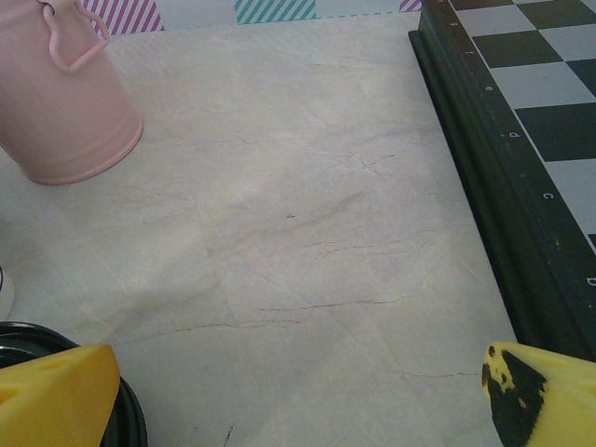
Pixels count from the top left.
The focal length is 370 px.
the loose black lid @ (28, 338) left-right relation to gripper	left
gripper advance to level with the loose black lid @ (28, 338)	2.3 centimetres
